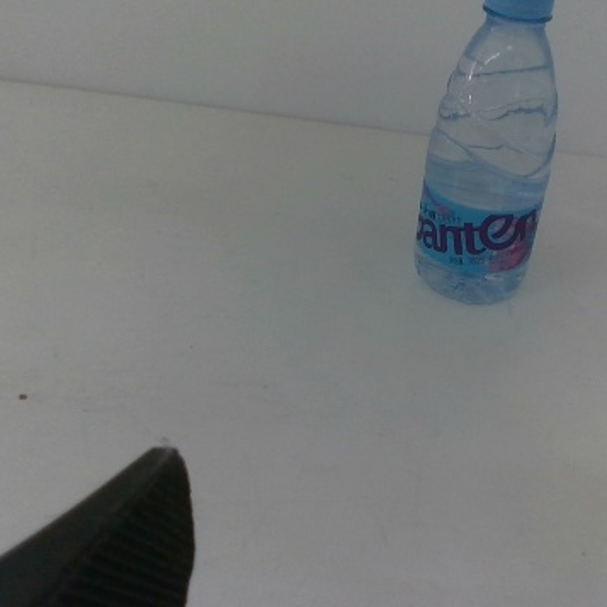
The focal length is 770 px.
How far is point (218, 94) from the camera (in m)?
0.620
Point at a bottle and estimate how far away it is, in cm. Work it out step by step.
Position in the image: (493, 133)
Edges: (432, 134), (550, 156)
Size in pixels = sqrt((550 - 432)^2 + (156 - 134)^2) = 120 px
True size ≈ 6.2 cm
Depth = focal length * true size / size in pixels = 770 * 6.2 / 120 = 39.8 cm
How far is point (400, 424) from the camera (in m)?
0.342
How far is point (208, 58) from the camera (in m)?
0.604
